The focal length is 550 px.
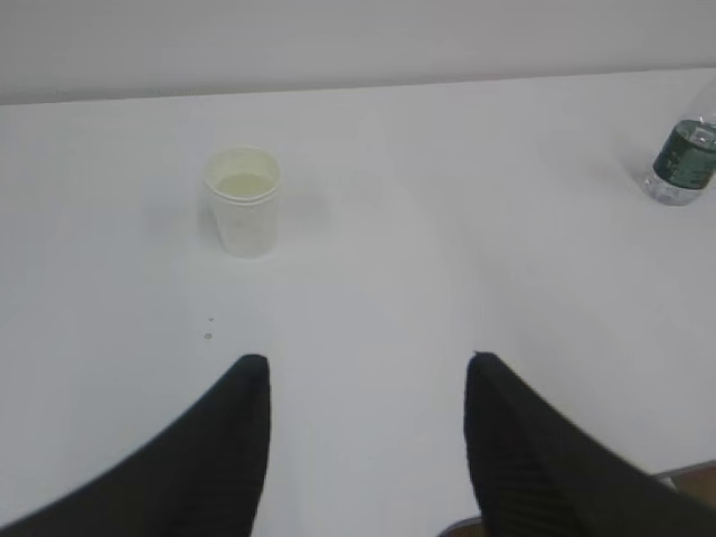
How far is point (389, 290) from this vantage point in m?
0.518

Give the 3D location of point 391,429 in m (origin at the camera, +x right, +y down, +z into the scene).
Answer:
(0.025, 0.137, 0.423)

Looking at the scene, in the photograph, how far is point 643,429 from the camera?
43.9 cm

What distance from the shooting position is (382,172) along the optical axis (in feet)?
2.097

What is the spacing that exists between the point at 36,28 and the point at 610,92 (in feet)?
2.474

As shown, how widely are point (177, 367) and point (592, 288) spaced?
39.0cm

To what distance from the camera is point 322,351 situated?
0.466m

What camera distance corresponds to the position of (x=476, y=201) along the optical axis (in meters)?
0.616

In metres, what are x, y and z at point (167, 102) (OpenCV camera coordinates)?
(-0.242, -0.188, 0.702)

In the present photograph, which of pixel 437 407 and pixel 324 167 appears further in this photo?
pixel 324 167

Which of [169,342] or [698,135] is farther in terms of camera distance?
[698,135]

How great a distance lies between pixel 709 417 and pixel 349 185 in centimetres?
39.9

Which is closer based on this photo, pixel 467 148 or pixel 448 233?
pixel 448 233

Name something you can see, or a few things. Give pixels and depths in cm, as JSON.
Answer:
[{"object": "cup", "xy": [243, 201], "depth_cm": 46.7}]

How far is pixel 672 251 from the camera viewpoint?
0.585 m

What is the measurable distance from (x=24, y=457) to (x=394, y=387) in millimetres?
272

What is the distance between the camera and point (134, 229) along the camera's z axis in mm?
547

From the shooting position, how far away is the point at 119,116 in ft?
2.205
